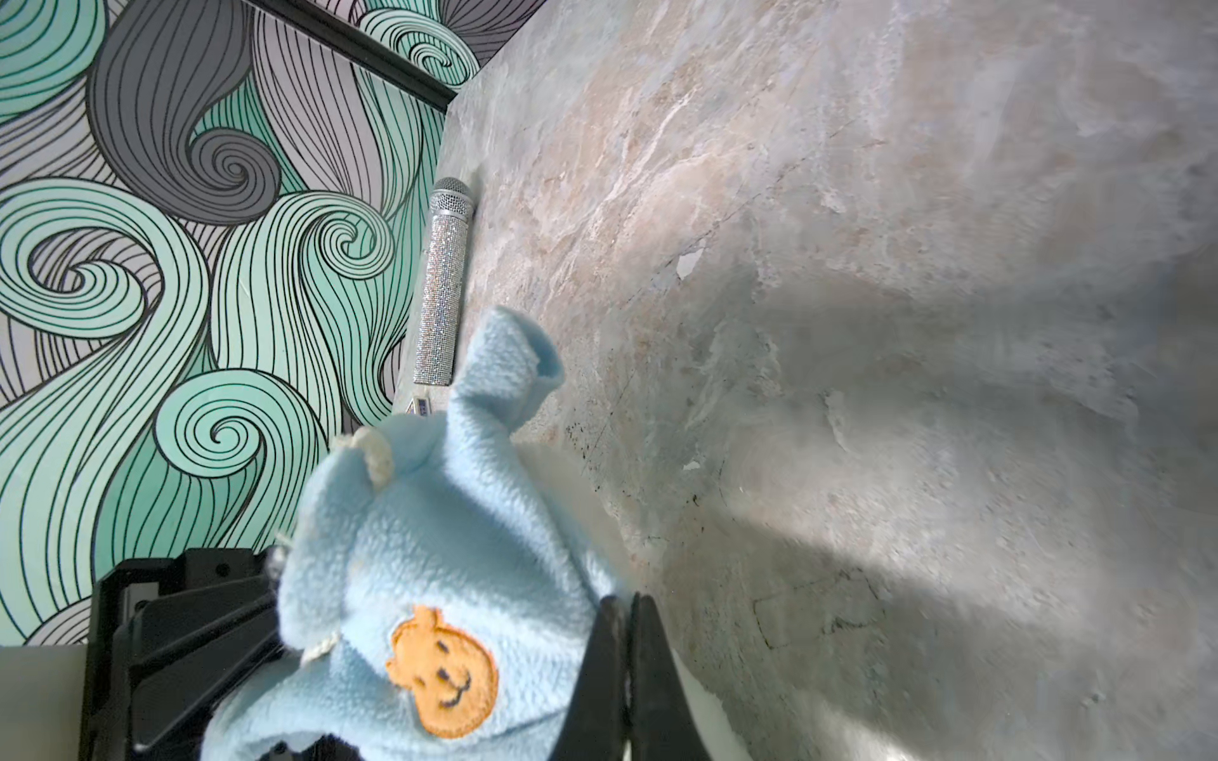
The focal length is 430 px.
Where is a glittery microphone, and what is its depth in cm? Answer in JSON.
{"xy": [450, 194], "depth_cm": 49.4}
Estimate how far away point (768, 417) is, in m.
0.21
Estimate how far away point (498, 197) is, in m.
0.48
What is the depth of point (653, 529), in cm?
24.6
